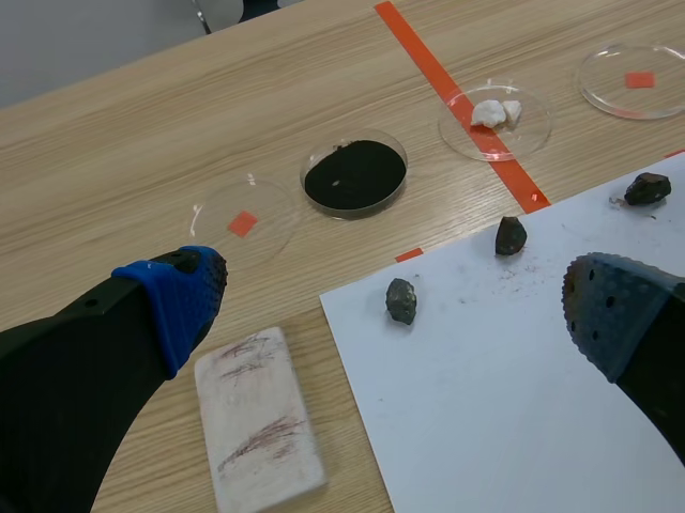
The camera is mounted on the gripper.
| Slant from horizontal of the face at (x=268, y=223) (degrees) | 0 |
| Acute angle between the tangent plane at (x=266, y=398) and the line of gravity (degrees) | 89 |
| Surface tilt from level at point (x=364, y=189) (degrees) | 3 |
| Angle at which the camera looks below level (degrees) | 58 |
